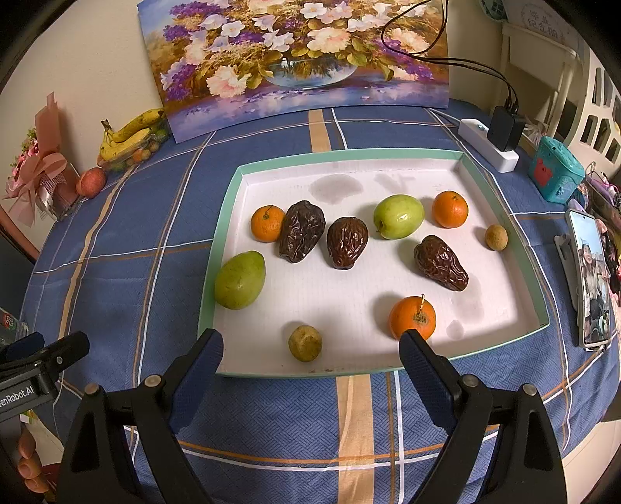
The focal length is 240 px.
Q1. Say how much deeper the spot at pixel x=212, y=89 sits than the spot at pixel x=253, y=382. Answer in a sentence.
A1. Relative to the camera, the spot at pixel x=212, y=89 is deeper than the spot at pixel x=253, y=382 by 16.8cm.

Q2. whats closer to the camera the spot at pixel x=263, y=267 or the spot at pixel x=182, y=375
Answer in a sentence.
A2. Measured from the camera, the closer of the spot at pixel x=263, y=267 and the spot at pixel x=182, y=375 is the spot at pixel x=182, y=375.

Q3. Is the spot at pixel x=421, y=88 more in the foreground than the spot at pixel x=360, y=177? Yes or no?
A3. No

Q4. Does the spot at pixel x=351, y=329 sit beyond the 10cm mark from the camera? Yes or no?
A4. Yes

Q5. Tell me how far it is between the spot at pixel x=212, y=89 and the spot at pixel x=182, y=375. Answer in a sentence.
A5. A straight line from the spot at pixel x=212, y=89 to the spot at pixel x=182, y=375 would be 48.4cm long.

